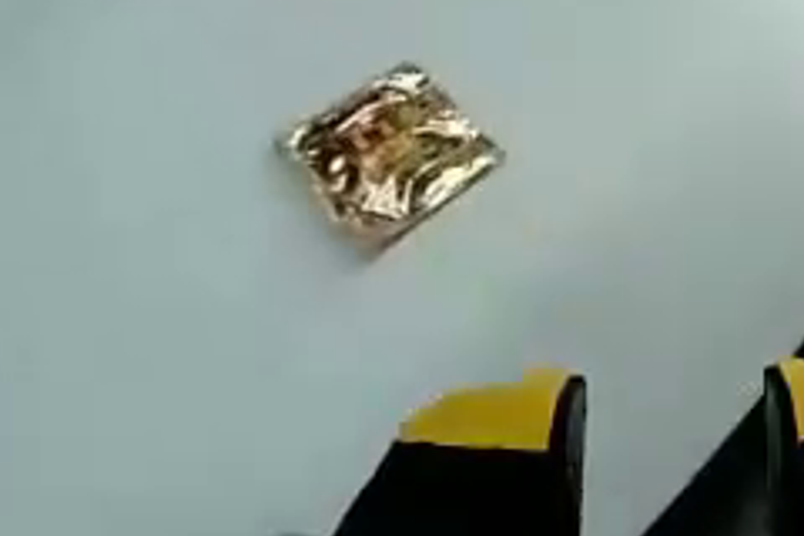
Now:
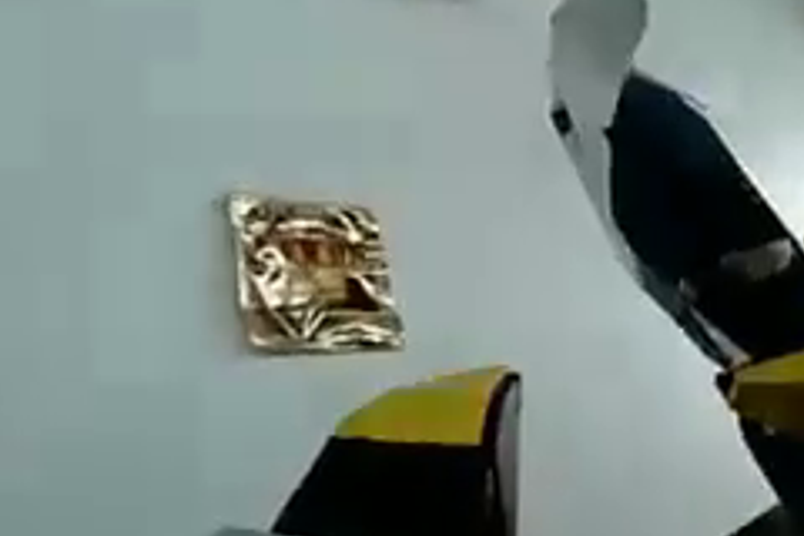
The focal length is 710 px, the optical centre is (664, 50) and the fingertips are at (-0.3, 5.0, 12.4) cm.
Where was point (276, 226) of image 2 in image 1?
[332, 133]
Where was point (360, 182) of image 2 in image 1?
[388, 44]
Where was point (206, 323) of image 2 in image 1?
[309, 259]
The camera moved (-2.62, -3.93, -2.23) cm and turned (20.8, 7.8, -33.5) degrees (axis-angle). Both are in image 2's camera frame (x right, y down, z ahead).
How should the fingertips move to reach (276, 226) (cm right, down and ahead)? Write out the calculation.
Match in image 1: (332, 133)
Lens distortion: too large to triangulate
Depth by eye ≈ 22.6 cm
Right of the camera ≈ -14.2 cm
Down from the camera ≈ 6.4 cm
From the fingertips = (right, down, depth) − fingertips = (-14.2, 6.4, 22.6) − (-0.3, 5.0, 12.4) = (-13.9, 1.4, 10.2) cm
If I closed now, would that point be between the fingertips? no
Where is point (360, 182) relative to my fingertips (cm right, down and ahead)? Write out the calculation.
Match in image 1: (388, 44)
Lens distortion: too large to triangulate
Depth by eye ≈ 27.4 cm
Right of the camera ≈ -12.7 cm
Down from the camera ≈ 5.5 cm
From the fingertips = (right, down, depth) − fingertips = (-12.7, 5.5, 27.4) − (-0.3, 5.0, 12.4) = (-12.4, 0.5, 15.0) cm
If I closed now, would that point be between the fingertips? no
